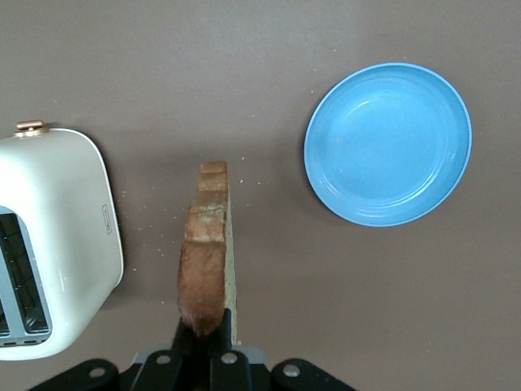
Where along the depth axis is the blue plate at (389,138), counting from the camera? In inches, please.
That's 18.1 in.
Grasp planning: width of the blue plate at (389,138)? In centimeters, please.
That'd be about 19.7 cm.
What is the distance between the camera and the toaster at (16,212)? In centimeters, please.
Somewhere near 34.0 cm.
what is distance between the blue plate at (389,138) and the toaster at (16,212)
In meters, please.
Roughly 0.421 m.
